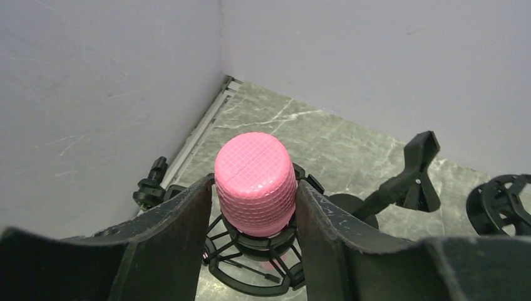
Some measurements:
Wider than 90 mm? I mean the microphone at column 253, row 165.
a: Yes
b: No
b
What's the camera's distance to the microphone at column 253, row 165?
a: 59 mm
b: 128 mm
b
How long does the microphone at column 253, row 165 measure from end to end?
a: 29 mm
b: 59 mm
b
